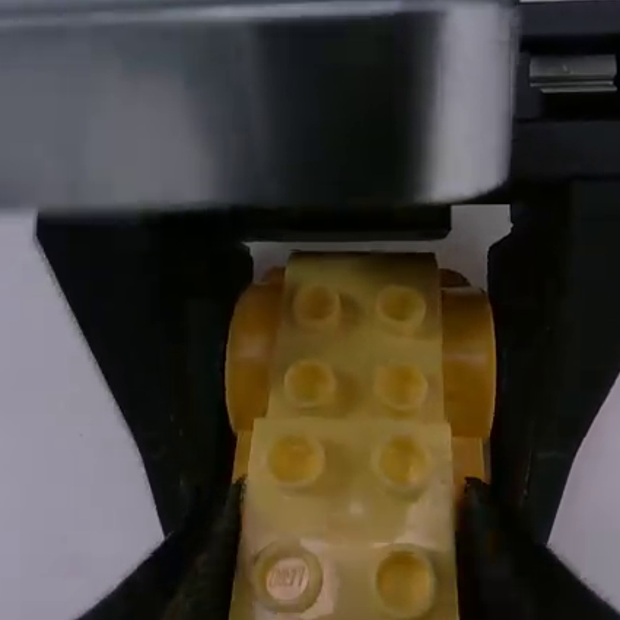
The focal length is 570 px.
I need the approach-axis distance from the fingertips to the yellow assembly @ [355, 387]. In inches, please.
0.5

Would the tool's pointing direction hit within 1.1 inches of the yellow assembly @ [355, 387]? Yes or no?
Yes

